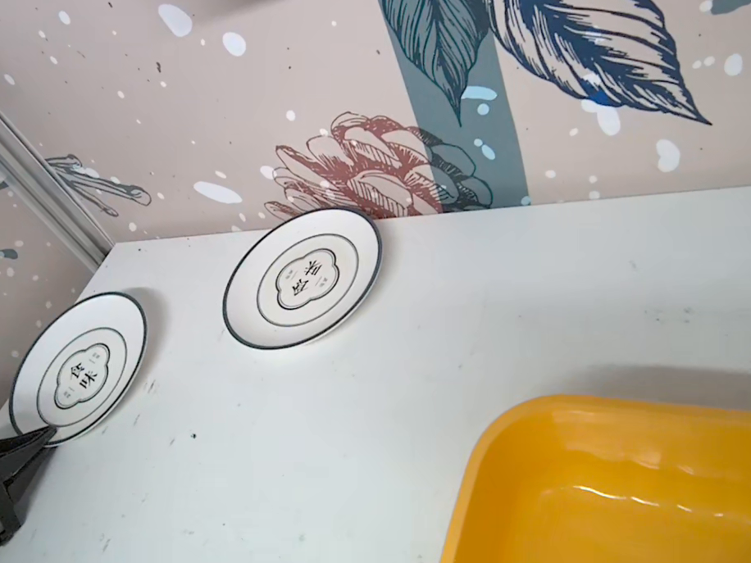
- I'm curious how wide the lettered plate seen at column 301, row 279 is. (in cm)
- 18.3 cm
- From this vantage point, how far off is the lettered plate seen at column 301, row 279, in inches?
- 22.8 in
